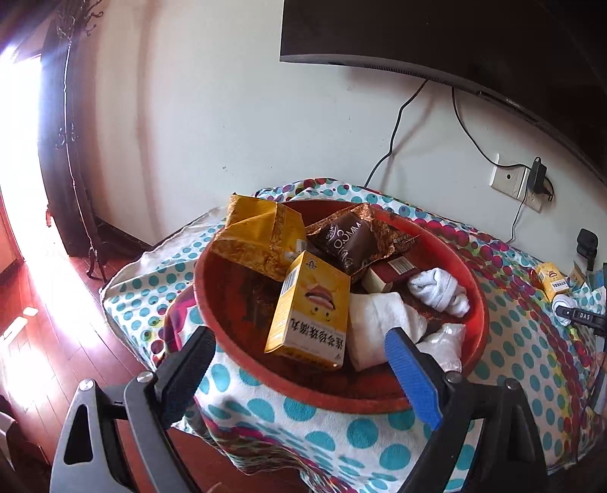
How far away from the viewer does the spot at (343, 214) sit, in m? Roughly is fine. Return JSON. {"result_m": 0.29}
Estimate the distance between the camera and the spot at (218, 99). (Unit: m) Roughly is fine. Return JSON. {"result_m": 0.55}
hey which is further back, the spot at (195, 424) or the spot at (113, 264)
Return JSON. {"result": "spot at (113, 264)"}
Say which is nearer to the lens: the spot at (236, 414) or the spot at (463, 321). Return JSON. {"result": "spot at (236, 414)"}
Distance from the spot at (463, 321) to the spot at (195, 424), in m? Roughly is fine. Return JSON. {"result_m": 0.43}
I'd like the distance from the camera to the spot at (152, 193). (Unit: m) Roughly is fine. Return JSON. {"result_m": 0.91}
